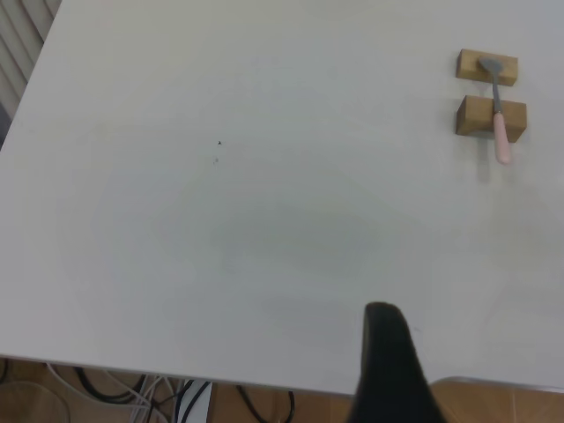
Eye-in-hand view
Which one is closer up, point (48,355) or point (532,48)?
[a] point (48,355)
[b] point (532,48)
a
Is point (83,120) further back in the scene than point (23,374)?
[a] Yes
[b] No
b
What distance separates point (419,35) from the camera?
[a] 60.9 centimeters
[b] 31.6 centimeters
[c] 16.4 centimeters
a
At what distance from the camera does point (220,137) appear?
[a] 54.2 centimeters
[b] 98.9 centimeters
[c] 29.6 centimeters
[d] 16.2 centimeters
a
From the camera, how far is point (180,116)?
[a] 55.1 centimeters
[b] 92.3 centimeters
a
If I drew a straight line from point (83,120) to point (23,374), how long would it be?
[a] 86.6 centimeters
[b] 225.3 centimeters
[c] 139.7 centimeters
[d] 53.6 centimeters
a
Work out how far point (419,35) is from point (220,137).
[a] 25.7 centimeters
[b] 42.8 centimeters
a
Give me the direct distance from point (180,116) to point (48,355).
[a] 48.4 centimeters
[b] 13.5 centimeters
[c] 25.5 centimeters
c
